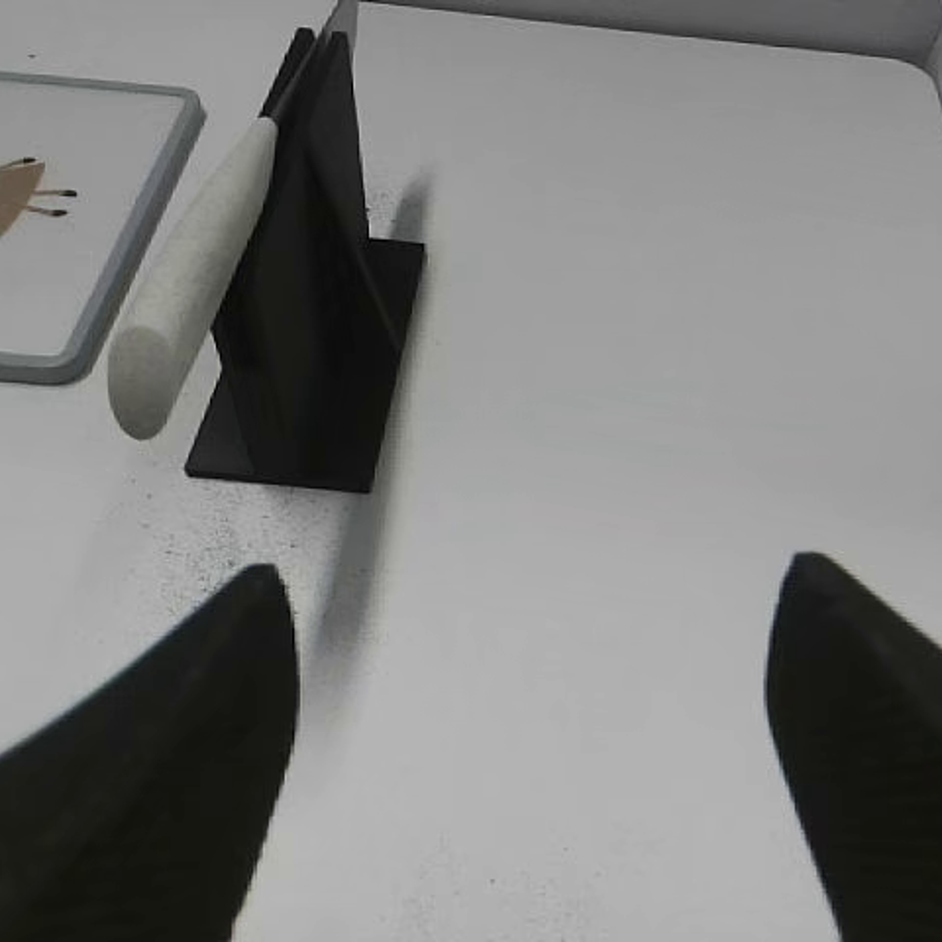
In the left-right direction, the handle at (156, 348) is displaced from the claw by 9.8 centimeters to the left.
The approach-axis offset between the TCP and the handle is 14.2 centimeters.
